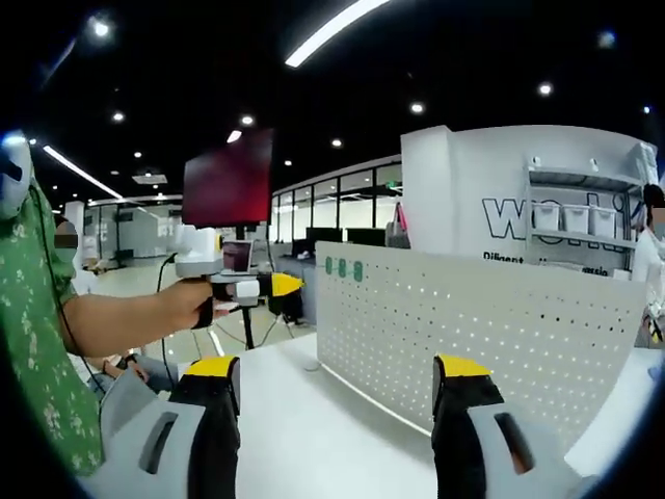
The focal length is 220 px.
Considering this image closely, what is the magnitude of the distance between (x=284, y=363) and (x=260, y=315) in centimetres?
250.9

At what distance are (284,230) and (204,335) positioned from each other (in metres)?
4.205

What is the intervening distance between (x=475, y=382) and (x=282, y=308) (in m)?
2.859

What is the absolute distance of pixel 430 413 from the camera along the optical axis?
1.045ft

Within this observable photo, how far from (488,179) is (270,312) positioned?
341.7cm

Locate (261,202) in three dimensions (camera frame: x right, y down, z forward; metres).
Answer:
(-0.248, -0.184, 0.685)

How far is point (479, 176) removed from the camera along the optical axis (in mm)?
2133

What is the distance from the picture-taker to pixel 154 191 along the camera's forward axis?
181.05 inches

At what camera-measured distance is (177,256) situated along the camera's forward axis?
0.795ft

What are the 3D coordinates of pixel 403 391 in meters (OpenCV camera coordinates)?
(0.138, 0.274, 0.374)

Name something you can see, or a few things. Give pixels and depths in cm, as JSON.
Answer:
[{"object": "plate", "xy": [488, 333], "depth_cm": 24.9}, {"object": "red screen", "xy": [229, 177], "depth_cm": 73.4}, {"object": "green hooks", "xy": [343, 268], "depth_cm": 50.2}]

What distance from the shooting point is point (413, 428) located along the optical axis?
0.341 meters

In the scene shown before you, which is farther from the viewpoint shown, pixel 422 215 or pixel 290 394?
pixel 422 215

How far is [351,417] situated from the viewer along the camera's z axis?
395 mm

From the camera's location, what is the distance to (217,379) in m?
0.077

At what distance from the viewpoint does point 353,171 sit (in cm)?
444.0

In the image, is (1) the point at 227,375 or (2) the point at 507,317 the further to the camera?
(2) the point at 507,317

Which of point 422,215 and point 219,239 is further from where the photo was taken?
point 422,215
